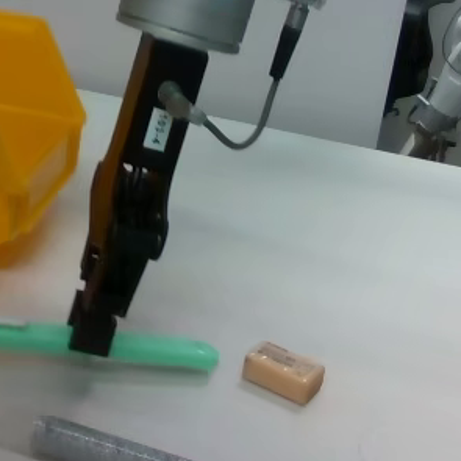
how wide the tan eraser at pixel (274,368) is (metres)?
0.020 m
